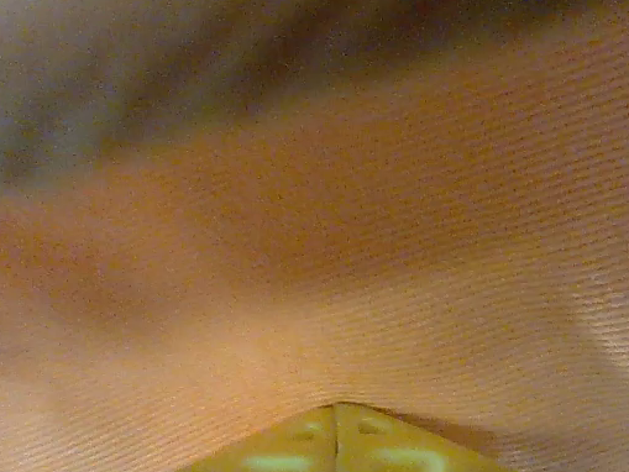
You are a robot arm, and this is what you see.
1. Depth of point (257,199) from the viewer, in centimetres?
approximately 8.2 cm
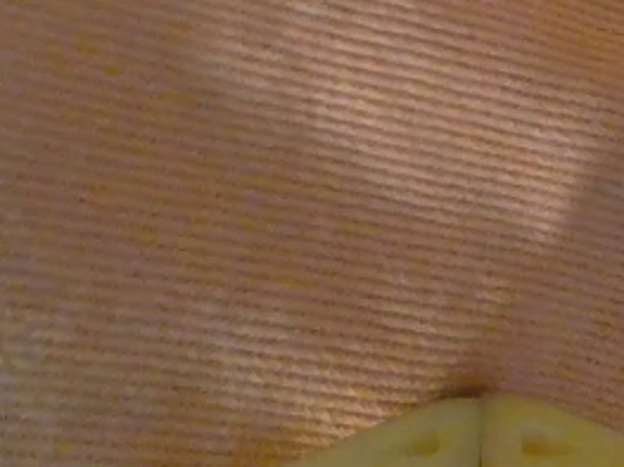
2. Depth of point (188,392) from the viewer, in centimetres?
approximately 8.7 cm
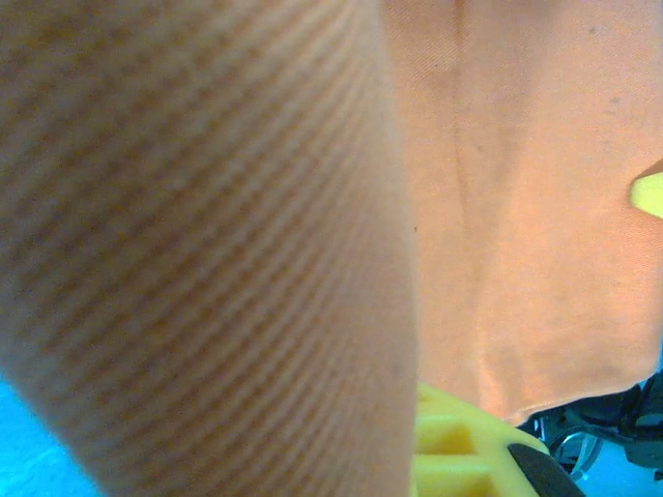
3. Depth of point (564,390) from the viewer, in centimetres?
approximately 25.9 cm
